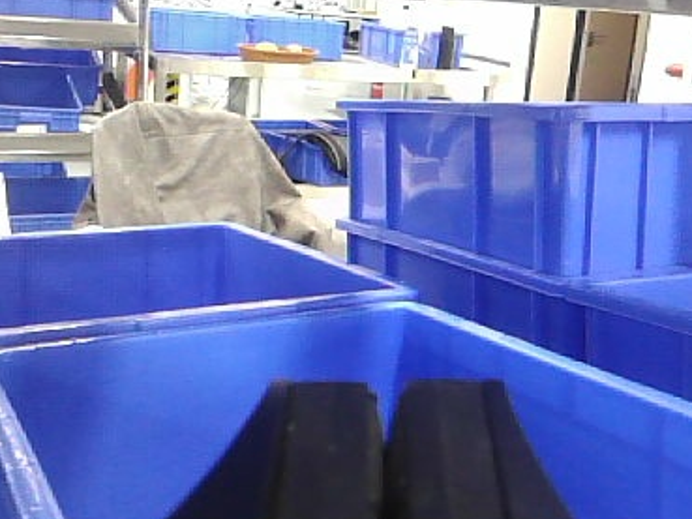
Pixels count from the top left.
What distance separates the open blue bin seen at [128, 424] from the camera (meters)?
~0.626 m.
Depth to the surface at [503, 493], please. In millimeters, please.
~95 mm.
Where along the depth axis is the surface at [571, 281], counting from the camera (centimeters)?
~80.6 cm.
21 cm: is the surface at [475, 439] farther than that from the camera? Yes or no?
No.
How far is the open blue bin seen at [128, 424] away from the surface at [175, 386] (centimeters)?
~3.8 cm.
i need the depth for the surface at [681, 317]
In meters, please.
~0.693 m.
